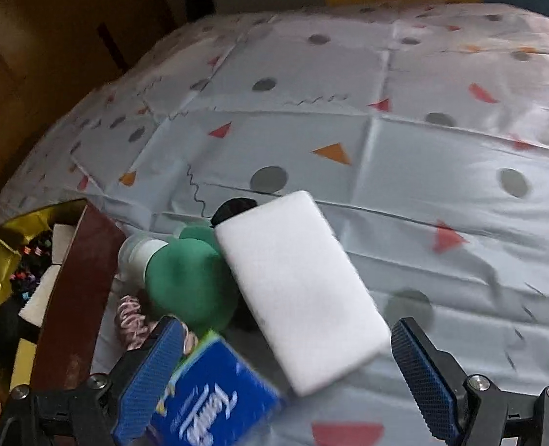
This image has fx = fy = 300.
[request] distance camera pixel (295, 313)
[millimeters] A rough figure will do. Don't use digits.
[reply] One hundred thirty-eight millimetres
[request] Distance to the patterned bedsheet @ (435, 151) exceeds distance to the blue Tempo tissue pack @ (206, 418) by how much? [millimeters] A rough figure will do. Don't use digits.
[reply] Ninety-four millimetres
[request] What's the distance between pixel (295, 313) and the white sponge block @ (299, 286)? [millimeters] A rough figure will do. Don't use digits.
[reply] Thirteen millimetres
[request] Guess how far pixel (514, 80) is from the lens. [millimeters] A rough figure will do. Don't use digits.
[reply] Two hundred thirty-one millimetres
[request] From where the camera stands, is pixel (314, 122) or pixel (388, 285) closer?
[reply] Pixel (388, 285)
[request] how far is it the blue Tempo tissue pack @ (206, 418) to the patterned bedsheet @ (435, 151)
[millimeters] A rough figure will do. Don't use digits.
[reply] Two hundred forty-seven millimetres
[request] Which of the pink-white scrunchie @ (131, 318) and pixel (175, 357) is at the front, depth-wise?
[reply] Pixel (175, 357)
